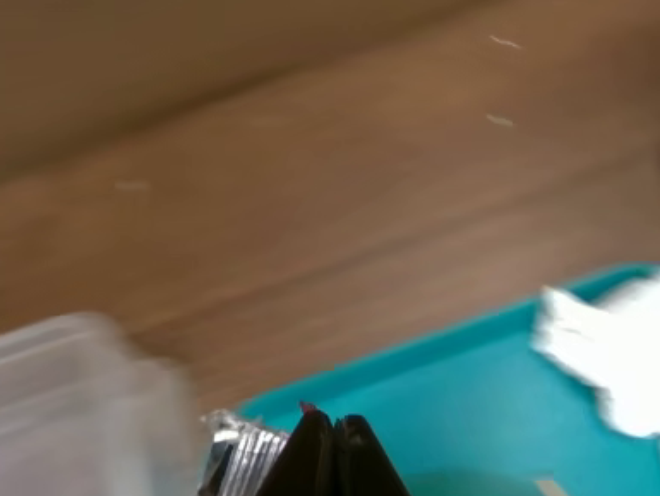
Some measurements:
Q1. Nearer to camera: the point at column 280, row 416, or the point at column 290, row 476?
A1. Comparing the point at column 280, row 416 with the point at column 290, row 476, the nearer to the camera is the point at column 290, row 476.

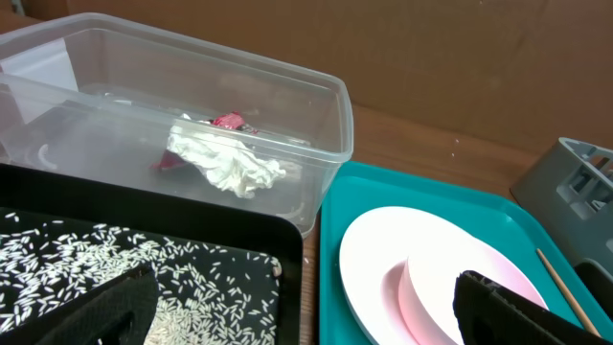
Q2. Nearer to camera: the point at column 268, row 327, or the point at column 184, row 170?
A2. Comparing the point at column 268, row 327 with the point at column 184, row 170, the nearer to the camera is the point at column 268, row 327.

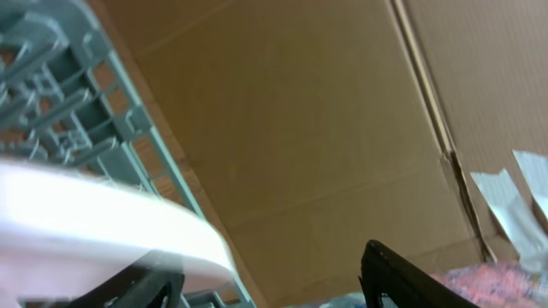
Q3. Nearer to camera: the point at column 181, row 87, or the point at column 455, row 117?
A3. Comparing the point at column 181, row 87 with the point at column 455, row 117, the nearer to the camera is the point at column 455, row 117.

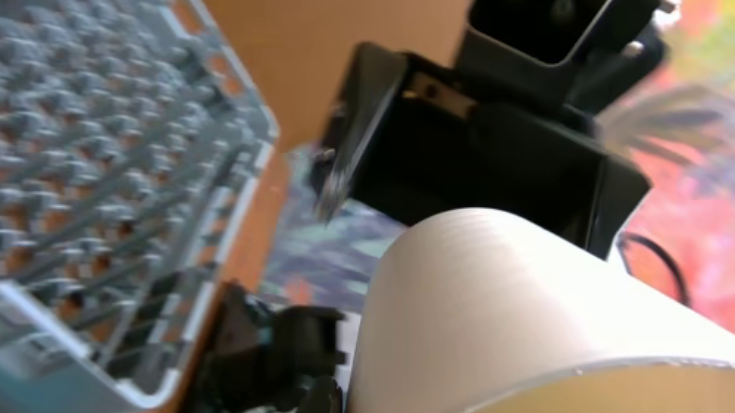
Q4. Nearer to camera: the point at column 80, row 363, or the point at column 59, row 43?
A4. Comparing the point at column 80, row 363 with the point at column 59, row 43, the nearer to the camera is the point at column 80, row 363.

